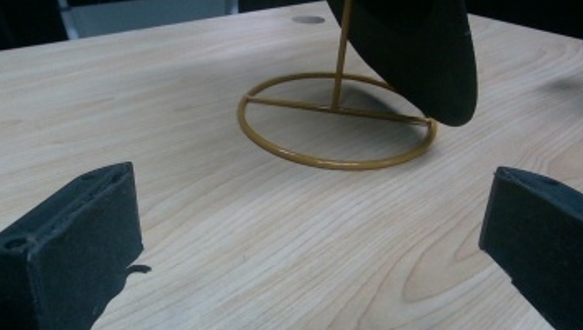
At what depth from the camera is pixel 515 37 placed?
0.506 metres

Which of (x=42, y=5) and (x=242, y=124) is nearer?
(x=242, y=124)

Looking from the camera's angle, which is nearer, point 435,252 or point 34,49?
point 435,252

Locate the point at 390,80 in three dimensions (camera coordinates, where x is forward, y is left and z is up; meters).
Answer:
(0.286, -0.077, 0.066)

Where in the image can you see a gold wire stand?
(335, 124)

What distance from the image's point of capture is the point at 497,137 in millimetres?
281

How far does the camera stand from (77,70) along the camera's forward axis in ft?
1.190

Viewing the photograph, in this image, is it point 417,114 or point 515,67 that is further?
point 515,67

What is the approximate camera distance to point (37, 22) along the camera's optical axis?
1524 mm

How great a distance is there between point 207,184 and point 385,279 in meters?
0.117

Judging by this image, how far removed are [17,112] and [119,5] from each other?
1.523m

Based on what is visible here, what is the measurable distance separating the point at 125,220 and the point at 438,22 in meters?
0.179

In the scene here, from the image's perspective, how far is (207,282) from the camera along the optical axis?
16.5 centimetres

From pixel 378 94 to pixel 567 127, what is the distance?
0.151 metres

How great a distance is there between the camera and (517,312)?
160mm

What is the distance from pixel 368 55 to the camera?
29.6 cm

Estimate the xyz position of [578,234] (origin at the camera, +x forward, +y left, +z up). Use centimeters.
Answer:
(6.8, -5.3, -1.3)

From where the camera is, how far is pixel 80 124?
0.277 m
